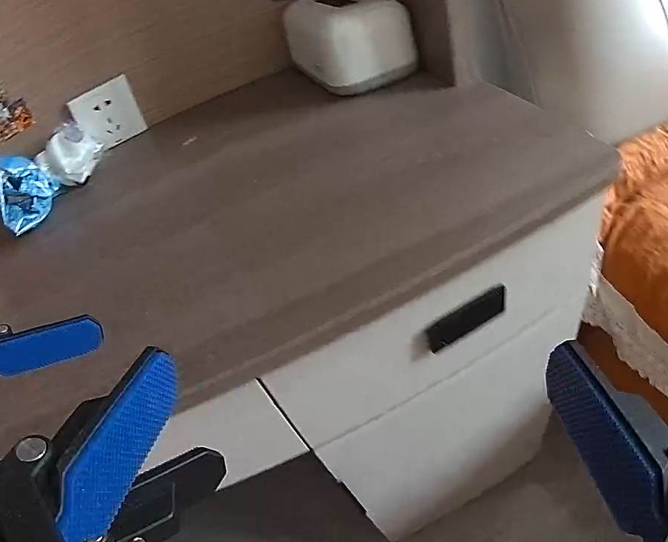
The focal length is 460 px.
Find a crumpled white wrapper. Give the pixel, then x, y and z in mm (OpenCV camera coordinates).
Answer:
(69, 156), at (-325, -131, 482)

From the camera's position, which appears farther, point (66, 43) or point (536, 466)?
point (536, 466)

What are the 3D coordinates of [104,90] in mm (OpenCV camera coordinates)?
(-299, -222, 504)

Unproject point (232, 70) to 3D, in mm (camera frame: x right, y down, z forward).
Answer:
(-140, -266, 567)

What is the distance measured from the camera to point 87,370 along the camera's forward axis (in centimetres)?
28.4

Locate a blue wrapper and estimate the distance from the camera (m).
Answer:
(21, 192), 0.418 m

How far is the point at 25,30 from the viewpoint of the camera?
1.362ft

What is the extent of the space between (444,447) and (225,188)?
396 millimetres

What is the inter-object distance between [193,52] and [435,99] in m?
0.322

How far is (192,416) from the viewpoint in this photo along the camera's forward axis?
29.5cm

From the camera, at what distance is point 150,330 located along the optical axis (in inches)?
11.77

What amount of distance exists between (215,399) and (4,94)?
49.0cm

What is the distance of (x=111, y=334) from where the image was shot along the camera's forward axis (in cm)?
30.4

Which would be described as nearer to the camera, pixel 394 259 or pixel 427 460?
pixel 394 259

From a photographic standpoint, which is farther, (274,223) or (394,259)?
(274,223)

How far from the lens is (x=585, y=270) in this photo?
416mm

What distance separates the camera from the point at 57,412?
10.31 inches

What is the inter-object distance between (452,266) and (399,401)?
17.0 centimetres

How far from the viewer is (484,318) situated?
36.9 cm
